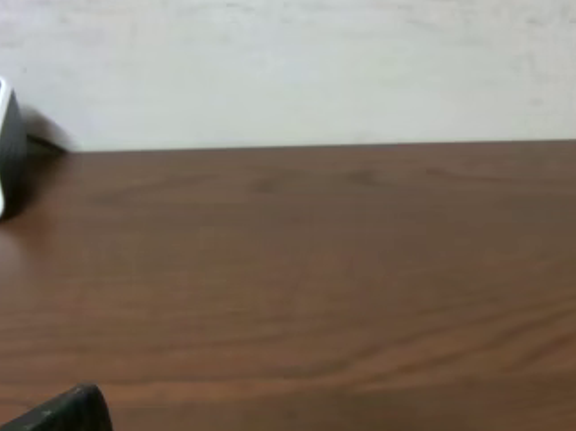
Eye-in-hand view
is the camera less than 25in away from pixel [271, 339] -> Yep
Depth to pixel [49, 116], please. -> 23.4in
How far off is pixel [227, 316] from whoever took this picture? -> 15.1in
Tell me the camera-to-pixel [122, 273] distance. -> 17.0in
